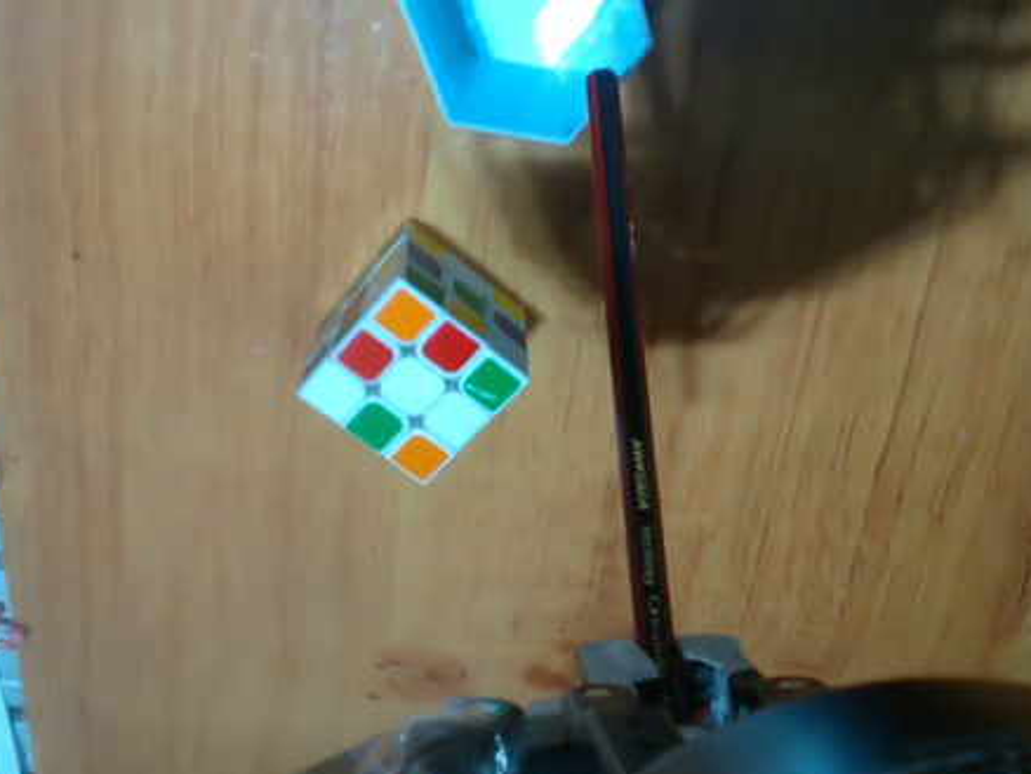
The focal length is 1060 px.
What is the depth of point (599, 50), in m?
0.288
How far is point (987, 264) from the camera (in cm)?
38.0
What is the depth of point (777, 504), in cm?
43.4
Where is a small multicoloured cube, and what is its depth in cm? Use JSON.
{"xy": [417, 372], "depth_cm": 34.2}
